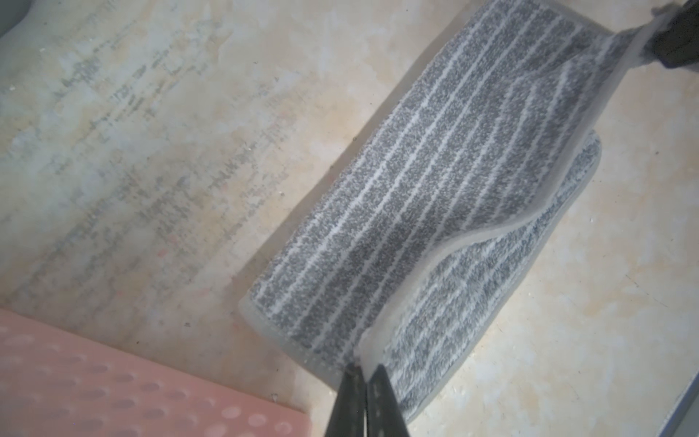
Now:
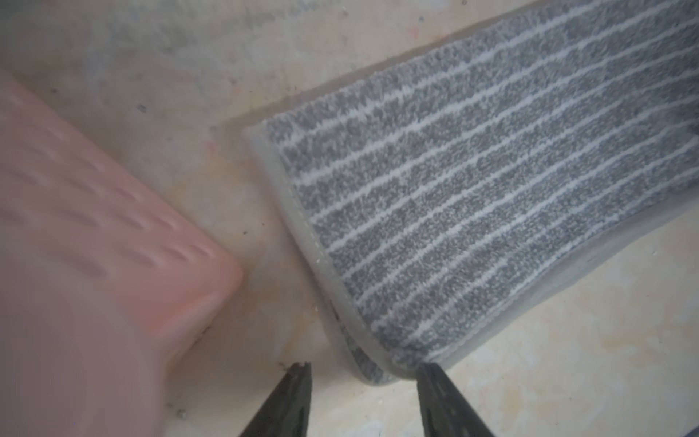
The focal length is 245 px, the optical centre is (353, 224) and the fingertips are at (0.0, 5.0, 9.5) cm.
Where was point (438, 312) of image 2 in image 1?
[430, 362]
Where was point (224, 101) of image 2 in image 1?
[232, 292]
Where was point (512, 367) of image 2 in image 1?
[515, 370]
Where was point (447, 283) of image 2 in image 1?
[430, 338]
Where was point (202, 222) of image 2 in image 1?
[247, 380]
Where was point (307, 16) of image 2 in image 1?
[260, 211]
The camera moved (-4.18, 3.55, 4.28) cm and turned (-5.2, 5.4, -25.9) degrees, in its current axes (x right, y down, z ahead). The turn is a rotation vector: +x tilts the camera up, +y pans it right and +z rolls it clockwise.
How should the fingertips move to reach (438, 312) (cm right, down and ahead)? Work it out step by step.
In image 1: (430, 362)
Lens distortion: small
Without the rotation = (430, 362) rotated by (5.2, -5.4, 25.9) degrees = (344, 346)
Disparity in x = 344 - 438 = -94 px
Pixels from centre = 344 - 353 = -9 px
Depth = (focal length · move right - pixels from centre · move ahead) / disparity = (245 · (-4.18) - (-9) · 4.28) / (-94) = (-1024.1 - (-38.52)) / (-94) = -985.58 / (-94) = 10.5 cm
Right of the camera ≈ 3.6 cm
Down from the camera ≈ 3.5 cm
Offset = (right, down, depth) - fingertips = (3.6, 3.5, 10.5) - (0.0, 5.0, 9.5) = (3.6, -1.5, 1.0) cm
Is that point where the fingertips would close? maybe
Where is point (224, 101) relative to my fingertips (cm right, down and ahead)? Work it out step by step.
In image 1: (232, 292)
Lens distortion: small, but non-square pixels can throw off triangulation
Depth by eye ≈ 10.4 cm
Right of the camera ≈ -5.5 cm
Down from the camera ≈ -4.9 cm
Offset = (right, down, depth) - fingertips = (-5.5, -4.9, 10.4) - (0.0, 5.0, 9.5) = (-5.5, -9.9, 0.9) cm
Is that point where the fingertips would close? no
